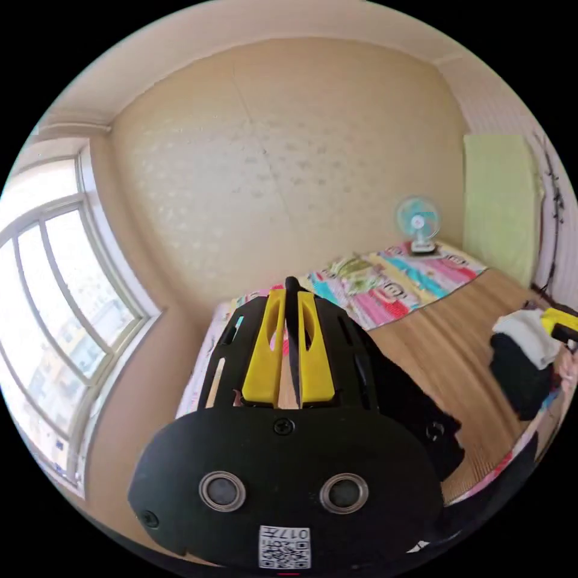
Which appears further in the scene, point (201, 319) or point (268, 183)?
point (201, 319)

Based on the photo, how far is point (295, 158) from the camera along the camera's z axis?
3.349ft

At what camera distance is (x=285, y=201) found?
46.72 inches

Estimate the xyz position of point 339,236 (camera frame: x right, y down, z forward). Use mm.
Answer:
(403, -488, 1342)

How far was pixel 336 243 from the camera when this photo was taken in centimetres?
137.2

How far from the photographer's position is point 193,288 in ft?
4.972

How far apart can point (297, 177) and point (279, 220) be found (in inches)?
14.20

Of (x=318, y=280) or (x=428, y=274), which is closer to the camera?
(x=428, y=274)

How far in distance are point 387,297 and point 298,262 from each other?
2.564 feet

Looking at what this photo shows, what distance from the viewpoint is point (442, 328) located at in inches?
23.53

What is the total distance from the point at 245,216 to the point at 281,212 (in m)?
0.283

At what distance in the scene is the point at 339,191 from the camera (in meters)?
1.162

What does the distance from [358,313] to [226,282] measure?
3.813ft

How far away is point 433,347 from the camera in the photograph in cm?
55.4

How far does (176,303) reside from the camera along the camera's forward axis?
154.3 centimetres

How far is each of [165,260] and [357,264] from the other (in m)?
1.698

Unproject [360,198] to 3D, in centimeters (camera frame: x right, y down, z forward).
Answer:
(56.7, -77.5, 118.8)

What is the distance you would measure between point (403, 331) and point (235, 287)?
4.478ft

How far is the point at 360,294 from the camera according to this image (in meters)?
1.050

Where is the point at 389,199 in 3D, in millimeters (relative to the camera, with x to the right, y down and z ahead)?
(840, -813, 1181)

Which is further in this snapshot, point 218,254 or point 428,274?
point 218,254
